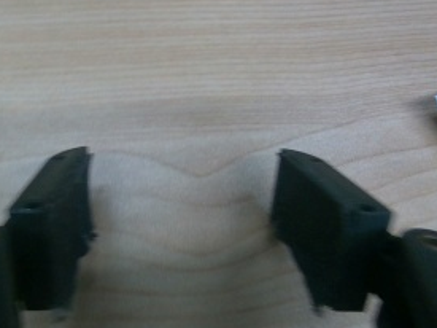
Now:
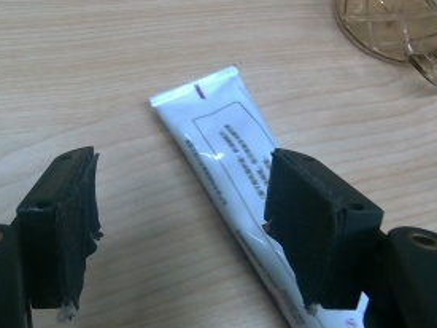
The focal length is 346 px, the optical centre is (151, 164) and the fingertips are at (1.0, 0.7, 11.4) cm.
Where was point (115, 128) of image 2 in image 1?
[377, 133]
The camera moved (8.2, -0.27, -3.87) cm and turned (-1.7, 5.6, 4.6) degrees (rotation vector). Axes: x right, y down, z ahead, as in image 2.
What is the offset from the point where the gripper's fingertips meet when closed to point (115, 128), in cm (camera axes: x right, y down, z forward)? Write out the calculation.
Match in image 1: (377, 133)
Lens distortion: small
Without the rotation = (377, 133) rotated by (1.7, -5.6, -4.6) degrees = (329, 109)
Disparity in x = 329 - 115 = 214 px
Pixels from centre = 329 - 151 = 178 px
Depth = (focal length × move right - pixels from centre × move ahead) / disparity = (346 × 8.2 - 178 × (-3.87)) / 214 = (2837.2 - (-688.86)) / 214 = 3526.06 / 214 = 16.5 cm
Right of the camera = (x - centre x) × depth / focal length = (115 - 151) × 16.5 / 346 = -1.7 cm
Down from the camera = (y - centre y) × depth / focal length = (128 - 164) × 16.5 / 346 = -1.7 cm
Offset = (right, down, depth) - fingertips = (-1.7, -1.7, 16.5) - (1.0, 0.7, 11.4) = (-2.7, -2.4, 5.1) cm
Between the fingers? no
